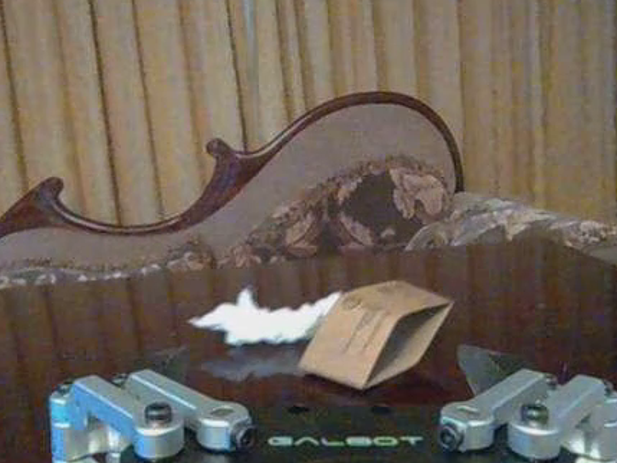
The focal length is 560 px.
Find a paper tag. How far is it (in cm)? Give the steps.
Position in the image: (380, 327)
Edges: (333, 309), (419, 360)
Size in the image = √((419 − 333)² + (360 − 309)²) = 100 px
Actual size ≈ 6.9 cm
Depth = focal length × actual size ÷ size in the image = 560 × 6.9 ÷ 100 = 38.6 cm
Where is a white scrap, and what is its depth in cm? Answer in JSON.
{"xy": [245, 322], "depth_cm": 45.0}
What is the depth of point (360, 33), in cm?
234.6
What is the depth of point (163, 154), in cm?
236.4
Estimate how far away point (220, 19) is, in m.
2.263
